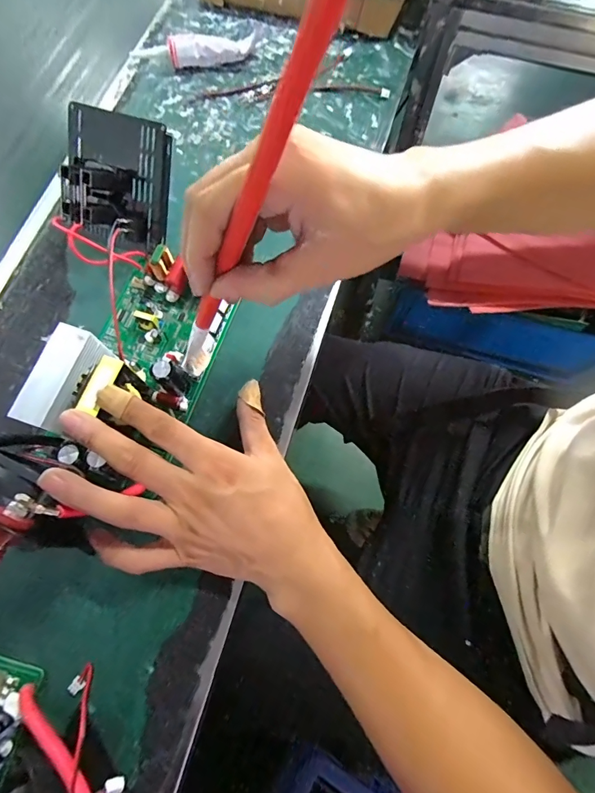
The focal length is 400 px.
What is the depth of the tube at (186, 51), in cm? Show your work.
Opposite edges: (131, 53), (253, 51)
Actual span: about 12.6 cm
Apparent span = sqrt((253 - 131)^2 + (53 - 51)^2) = 122 px
Depth = focal length * actual span / apparent span = 400 * 12.6 / 122 = 41.3 cm
